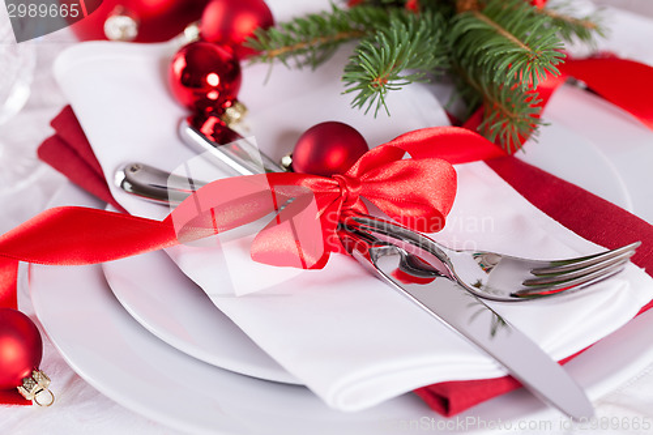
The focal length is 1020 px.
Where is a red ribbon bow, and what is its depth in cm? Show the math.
Position in the image: (336, 197)
Opposite edges: (179, 237), (500, 153)
Span in the image = √((500 − 179)² + (237 − 153)²) = 332 px
Real span ≈ 13.0 cm
Distance from the camera = focal length × real span / span in the image = 1020 × 13.0 / 332 = 39.9 cm
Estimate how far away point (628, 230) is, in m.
0.403
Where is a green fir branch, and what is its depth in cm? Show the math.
Position in the image: (396, 58)
Opposite edges: (345, 92), (443, 20)
Span in the image = √((443 − 345)² + (92 − 20)²) = 122 px
Real span ≈ 5.4 cm
Distance from the camera = focal length × real span / span in the image = 1020 × 5.4 / 122 = 45.1 cm
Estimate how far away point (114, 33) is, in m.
0.547
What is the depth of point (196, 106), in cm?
47.4
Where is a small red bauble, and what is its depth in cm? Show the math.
Position in the image: (328, 149)
Opposite edges: (293, 160), (365, 140)
Span in the image = √((365 − 293)² + (160 − 140)²) = 75 px
Real span ≈ 3.1 cm
Distance from the camera = focal length × real span / span in the image = 1020 × 3.1 / 75 = 42.2 cm
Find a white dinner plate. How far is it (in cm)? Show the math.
Position in the image: (229, 344)
Opposite edges: (143, 324), (605, 160)
Span in the image = √((605 − 143)² + (324 − 160)²) = 490 px
Real span ≈ 18.8 cm
Distance from the camera = focal length × real span / span in the image = 1020 × 18.8 / 490 = 39.1 cm
